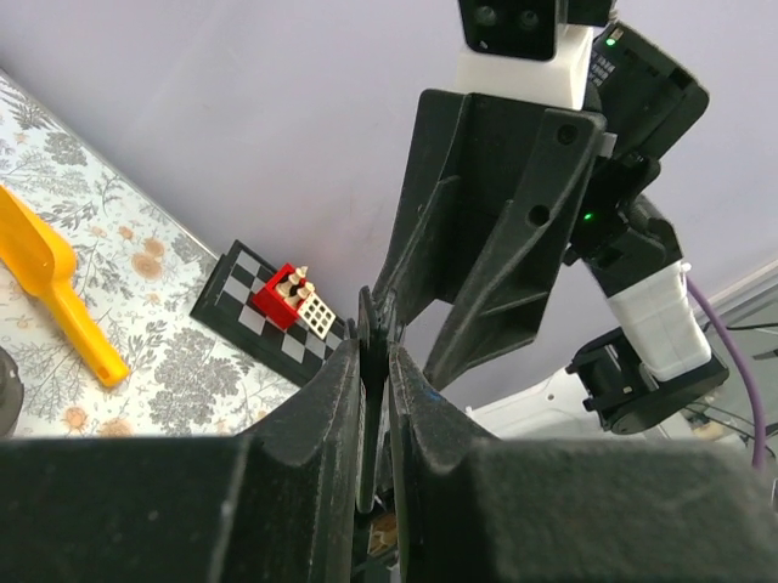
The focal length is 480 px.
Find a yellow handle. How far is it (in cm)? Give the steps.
Position in the image: (101, 357)
Edge pixels: (52, 286), (118, 382)
Apparent span = √((118 - 52)² + (382 - 286)²) = 116 px
Actual span ≈ 11.3 cm
Depth = focal length × actual span / apparent span = 480 × 11.3 / 116 = 46.8 cm
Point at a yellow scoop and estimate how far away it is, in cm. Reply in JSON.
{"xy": [39, 258], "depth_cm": 46.0}
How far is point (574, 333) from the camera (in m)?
0.801
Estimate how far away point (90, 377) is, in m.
0.472
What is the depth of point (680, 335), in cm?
41.5
